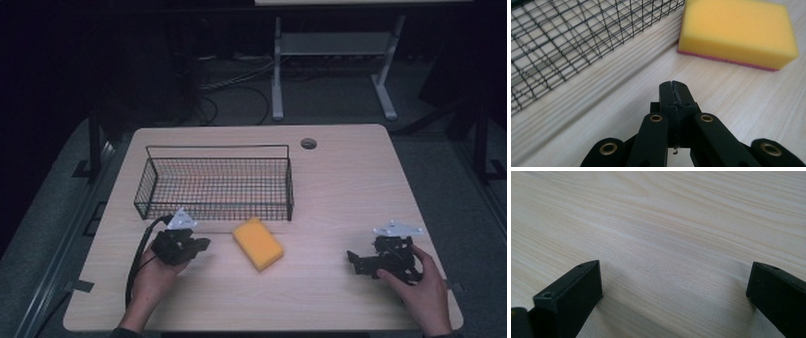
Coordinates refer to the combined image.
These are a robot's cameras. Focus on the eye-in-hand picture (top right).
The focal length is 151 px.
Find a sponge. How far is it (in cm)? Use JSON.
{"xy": [737, 31], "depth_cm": 14.4}
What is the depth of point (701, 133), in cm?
6.3
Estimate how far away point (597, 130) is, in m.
0.12
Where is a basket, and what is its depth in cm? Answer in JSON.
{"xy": [580, 38], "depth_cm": 16.0}
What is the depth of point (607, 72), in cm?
14.6
